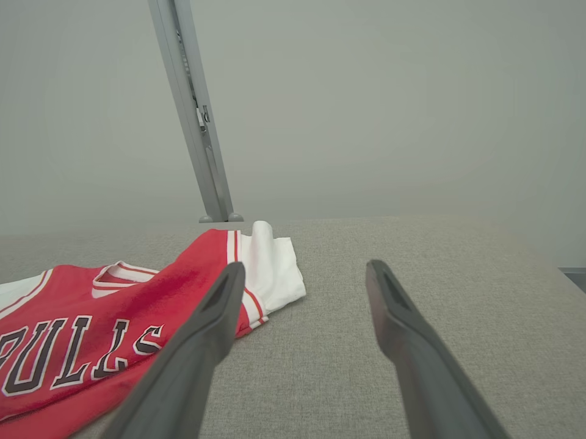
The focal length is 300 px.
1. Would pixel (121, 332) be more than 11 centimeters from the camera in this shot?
Yes
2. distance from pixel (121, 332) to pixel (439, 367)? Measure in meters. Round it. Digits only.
0.28
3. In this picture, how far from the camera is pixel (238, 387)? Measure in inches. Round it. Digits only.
9
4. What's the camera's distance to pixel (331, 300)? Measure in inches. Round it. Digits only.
12
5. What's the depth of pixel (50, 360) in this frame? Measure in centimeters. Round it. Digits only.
23
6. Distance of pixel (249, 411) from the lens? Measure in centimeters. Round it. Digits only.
21
